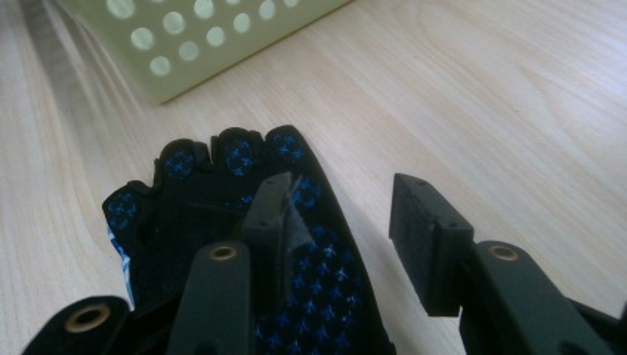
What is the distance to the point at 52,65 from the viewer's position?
0.195m

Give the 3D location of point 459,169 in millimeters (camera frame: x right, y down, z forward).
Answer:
(63, -3, 138)

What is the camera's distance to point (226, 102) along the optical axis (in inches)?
6.59

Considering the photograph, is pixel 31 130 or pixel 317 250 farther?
pixel 31 130

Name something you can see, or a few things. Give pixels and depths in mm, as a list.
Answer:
- glove (222,193): 114 mm

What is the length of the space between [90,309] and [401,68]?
0.162 metres

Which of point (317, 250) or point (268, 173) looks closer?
point (317, 250)

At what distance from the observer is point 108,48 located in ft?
0.436

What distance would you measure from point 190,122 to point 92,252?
7.3 centimetres

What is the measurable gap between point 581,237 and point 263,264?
4.80 inches

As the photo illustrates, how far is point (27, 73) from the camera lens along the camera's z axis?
194 millimetres

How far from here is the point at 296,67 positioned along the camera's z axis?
175 mm

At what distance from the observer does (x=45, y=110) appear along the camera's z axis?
0.178m

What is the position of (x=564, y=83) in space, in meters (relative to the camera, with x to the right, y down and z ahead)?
(0.121, -0.045, 0.154)

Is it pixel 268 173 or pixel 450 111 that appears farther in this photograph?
pixel 450 111

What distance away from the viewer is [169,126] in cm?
16.4

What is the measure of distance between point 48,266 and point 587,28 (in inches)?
11.17

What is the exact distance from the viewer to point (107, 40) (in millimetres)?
129
